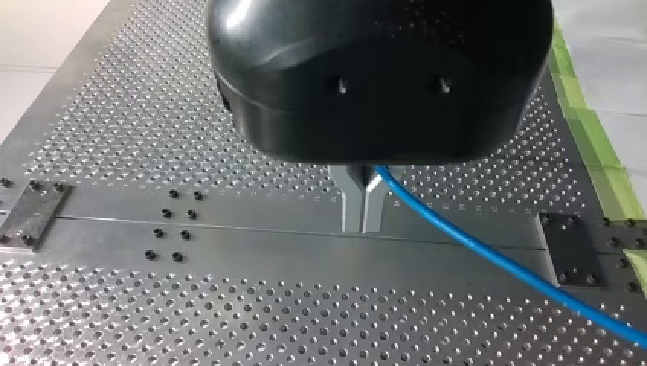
Question: Depth check: which is nearer the camera, the surface at (x=3, y=269) or the surface at (x=228, y=139)? Use a full sentence.
Answer: The surface at (x=3, y=269) and the surface at (x=228, y=139) differ in depth, and the closer of them is the surface at (x=3, y=269).

Question: Tell me the distance from the viewpoint to the surface at (x=128, y=285). Roughly is fine. Use a full sentence.
Answer: The distance from the camera to the surface at (x=128, y=285) comes out to 492 mm.

Question: What's the spatial distance between the surface at (x=3, y=269) and the surface at (x=51, y=250)? Roughly is fine. Use a full sentence.
Answer: A straight line from the surface at (x=3, y=269) to the surface at (x=51, y=250) would be 49 mm long.

Question: Need depth of the surface at (x=307, y=192) from the camera. Roughly is fine. Use a full sentence.
Answer: As far as I can tell, the surface at (x=307, y=192) is 582 mm from the camera.

Question: Say whether the surface at (x=511, y=195) is located less than 930 mm from the camera that shot this.
Answer: Yes

